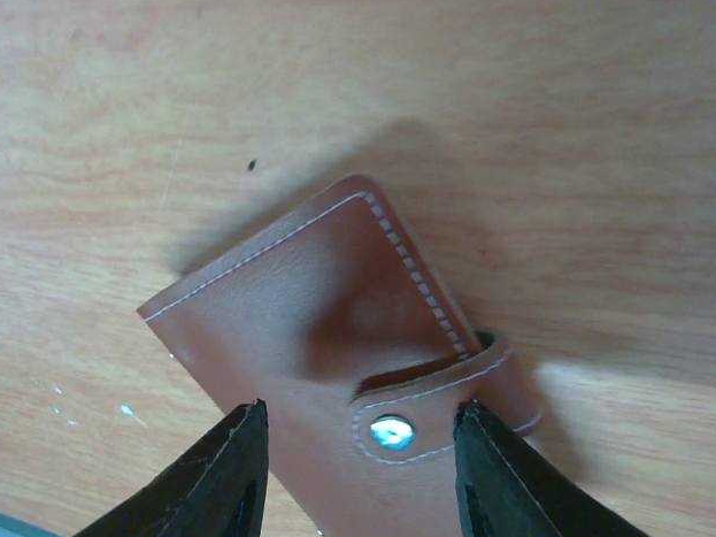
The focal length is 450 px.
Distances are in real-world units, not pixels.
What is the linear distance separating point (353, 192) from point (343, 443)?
0.06 metres

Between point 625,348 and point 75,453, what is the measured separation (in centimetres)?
21.6

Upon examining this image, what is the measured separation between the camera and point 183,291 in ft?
0.34

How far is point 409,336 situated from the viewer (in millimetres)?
94

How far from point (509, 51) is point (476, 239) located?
37mm

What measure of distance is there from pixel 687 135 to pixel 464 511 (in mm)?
79

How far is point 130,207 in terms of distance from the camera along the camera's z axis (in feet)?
0.41

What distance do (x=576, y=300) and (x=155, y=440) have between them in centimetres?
15.6

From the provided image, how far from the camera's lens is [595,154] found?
0.08 meters

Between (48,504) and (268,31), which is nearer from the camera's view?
(268,31)

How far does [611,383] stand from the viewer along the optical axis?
0.10 meters

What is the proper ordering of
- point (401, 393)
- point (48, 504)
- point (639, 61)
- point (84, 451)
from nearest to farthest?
1. point (639, 61)
2. point (401, 393)
3. point (84, 451)
4. point (48, 504)

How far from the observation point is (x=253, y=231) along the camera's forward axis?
114 millimetres

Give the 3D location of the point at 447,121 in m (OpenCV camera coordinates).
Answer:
(0.017, -0.029, 0.088)

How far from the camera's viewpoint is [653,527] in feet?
0.37

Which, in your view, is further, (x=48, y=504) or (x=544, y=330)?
(x=48, y=504)

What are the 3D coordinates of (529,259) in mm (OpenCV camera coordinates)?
(36, -2, 94)

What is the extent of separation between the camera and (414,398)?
9.5 centimetres

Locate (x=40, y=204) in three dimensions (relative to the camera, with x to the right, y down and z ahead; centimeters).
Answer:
(-9.6, -1.9, 13.5)

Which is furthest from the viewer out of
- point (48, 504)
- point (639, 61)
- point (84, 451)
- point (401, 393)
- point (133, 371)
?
point (48, 504)

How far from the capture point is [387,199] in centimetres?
8.6

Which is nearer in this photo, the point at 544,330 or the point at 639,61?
the point at 639,61

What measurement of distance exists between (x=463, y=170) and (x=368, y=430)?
6.0cm
